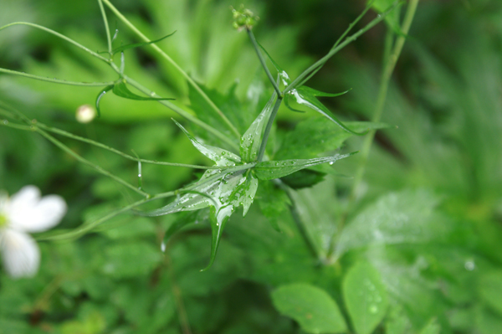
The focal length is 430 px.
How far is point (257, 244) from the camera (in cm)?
22.8
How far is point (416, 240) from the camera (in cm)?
24.0
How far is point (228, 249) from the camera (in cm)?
25.3
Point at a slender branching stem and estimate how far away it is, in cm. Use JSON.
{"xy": [117, 151], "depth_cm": 14.7}
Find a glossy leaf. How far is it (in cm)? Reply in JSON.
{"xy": [396, 222], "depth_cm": 24.0}
